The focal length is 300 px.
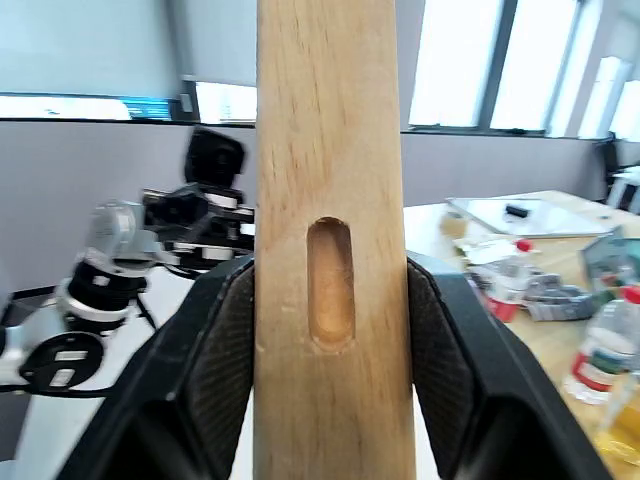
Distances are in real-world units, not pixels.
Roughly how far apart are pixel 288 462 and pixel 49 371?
371 mm

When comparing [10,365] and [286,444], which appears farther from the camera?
[10,365]

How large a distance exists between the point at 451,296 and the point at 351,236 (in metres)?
0.029

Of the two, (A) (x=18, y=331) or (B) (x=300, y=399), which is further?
(A) (x=18, y=331)

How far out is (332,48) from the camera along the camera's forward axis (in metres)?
0.092

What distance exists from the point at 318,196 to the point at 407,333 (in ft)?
0.143

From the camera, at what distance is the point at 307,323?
77 mm

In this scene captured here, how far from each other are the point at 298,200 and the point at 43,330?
0.373 m

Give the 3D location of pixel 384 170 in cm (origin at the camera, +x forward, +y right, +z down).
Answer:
(8.6, 1.6, -2.2)

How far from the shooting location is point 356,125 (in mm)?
88

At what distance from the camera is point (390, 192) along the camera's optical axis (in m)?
0.085

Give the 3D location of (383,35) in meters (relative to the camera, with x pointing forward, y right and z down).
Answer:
(0.092, 0.016, -0.064)

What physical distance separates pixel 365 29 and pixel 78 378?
1.383 feet

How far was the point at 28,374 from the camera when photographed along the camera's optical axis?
0.300m

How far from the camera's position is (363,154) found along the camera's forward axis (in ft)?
0.284

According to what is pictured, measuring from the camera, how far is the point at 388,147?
8.7 centimetres

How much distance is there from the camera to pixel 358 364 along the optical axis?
7.6 cm

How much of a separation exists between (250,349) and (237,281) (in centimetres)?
1.9

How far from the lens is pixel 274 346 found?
0.249ft

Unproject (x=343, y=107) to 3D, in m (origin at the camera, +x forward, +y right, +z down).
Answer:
(0.089, 0.004, -0.041)

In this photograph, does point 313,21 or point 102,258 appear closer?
point 313,21
